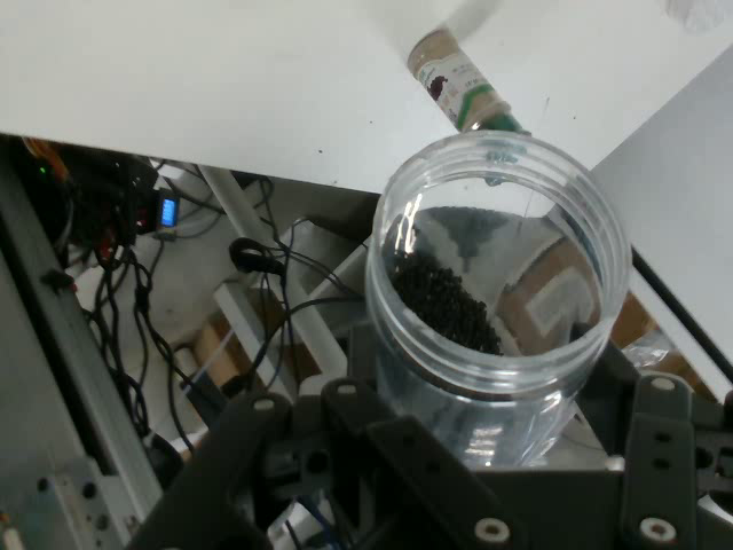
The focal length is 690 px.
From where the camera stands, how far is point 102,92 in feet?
1.216

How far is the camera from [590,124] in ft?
2.547

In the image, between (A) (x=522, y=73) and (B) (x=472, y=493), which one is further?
(A) (x=522, y=73)

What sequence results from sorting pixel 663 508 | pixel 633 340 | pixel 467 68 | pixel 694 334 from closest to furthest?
1. pixel 663 508
2. pixel 467 68
3. pixel 694 334
4. pixel 633 340

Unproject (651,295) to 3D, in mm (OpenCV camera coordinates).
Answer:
(524, 38, 1291)

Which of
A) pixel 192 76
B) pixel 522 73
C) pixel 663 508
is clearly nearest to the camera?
pixel 663 508

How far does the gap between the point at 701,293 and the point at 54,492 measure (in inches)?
42.57

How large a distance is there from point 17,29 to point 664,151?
1.078 metres

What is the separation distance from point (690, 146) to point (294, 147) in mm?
846

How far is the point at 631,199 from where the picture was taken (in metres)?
1.265

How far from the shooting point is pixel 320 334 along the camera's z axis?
96.4 cm

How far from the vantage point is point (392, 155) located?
1.933 feet

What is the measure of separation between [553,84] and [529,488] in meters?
0.593

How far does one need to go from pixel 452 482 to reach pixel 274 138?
0.406 metres

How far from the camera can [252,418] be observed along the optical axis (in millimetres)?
134

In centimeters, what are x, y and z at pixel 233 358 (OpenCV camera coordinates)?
(-35.9, 22.4, 185.1)

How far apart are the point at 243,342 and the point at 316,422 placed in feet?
5.465

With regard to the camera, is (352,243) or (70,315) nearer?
(70,315)

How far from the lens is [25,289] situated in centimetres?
62.0

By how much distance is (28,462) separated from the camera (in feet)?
1.754

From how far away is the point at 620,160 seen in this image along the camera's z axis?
125.0 centimetres

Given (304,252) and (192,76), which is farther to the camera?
(304,252)

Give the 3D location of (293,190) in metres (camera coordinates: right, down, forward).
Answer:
(-0.169, -0.191, 1.578)
